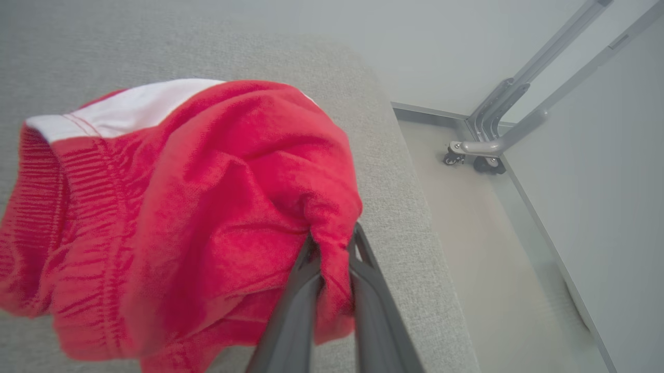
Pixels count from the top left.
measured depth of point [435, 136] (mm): 870
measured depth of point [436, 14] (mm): 557
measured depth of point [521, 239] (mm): 759
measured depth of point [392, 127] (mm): 273
